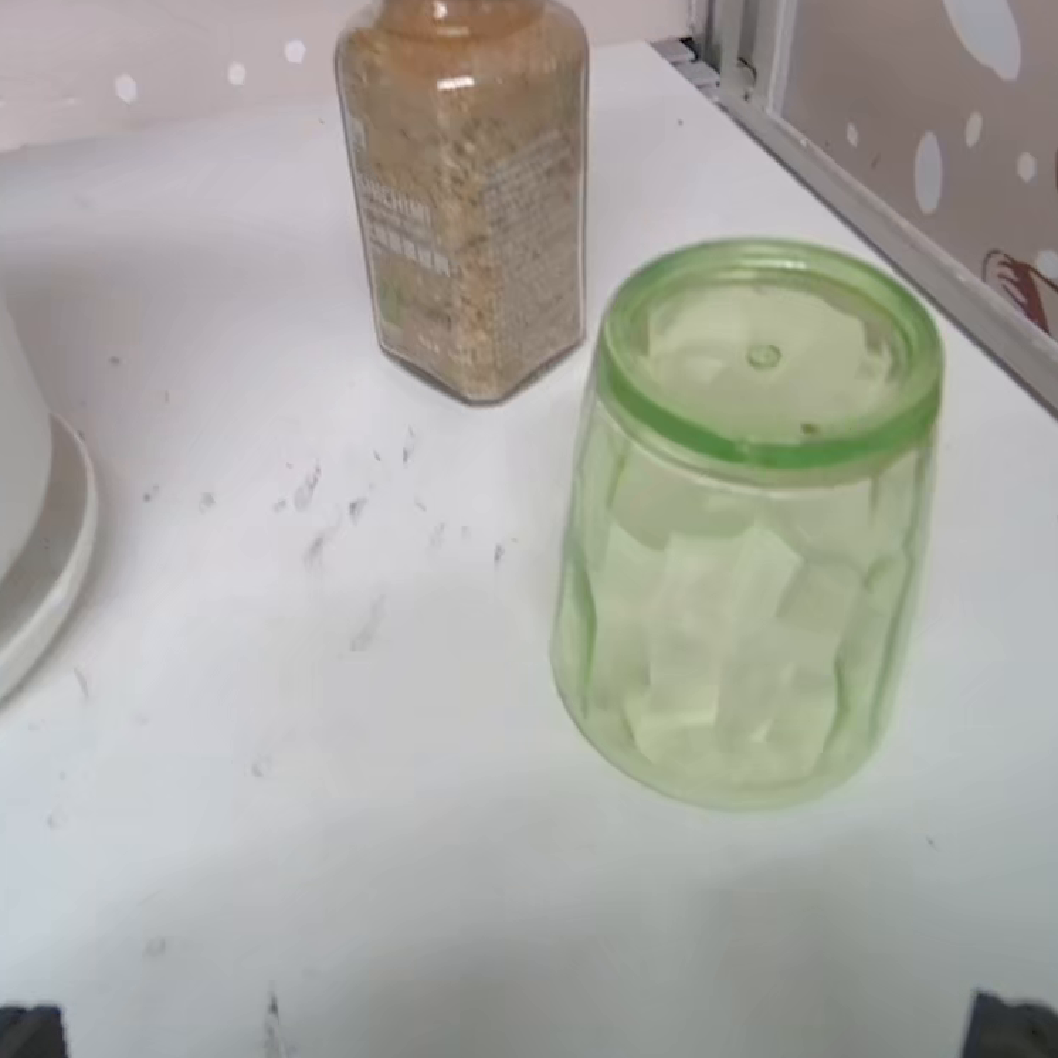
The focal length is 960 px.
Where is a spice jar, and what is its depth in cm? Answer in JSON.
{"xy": [463, 68], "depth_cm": 21.3}
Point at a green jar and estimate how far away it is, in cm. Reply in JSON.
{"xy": [746, 535], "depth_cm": 14.6}
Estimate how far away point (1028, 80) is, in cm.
34.1
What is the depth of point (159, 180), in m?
0.38
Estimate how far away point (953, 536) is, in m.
0.23
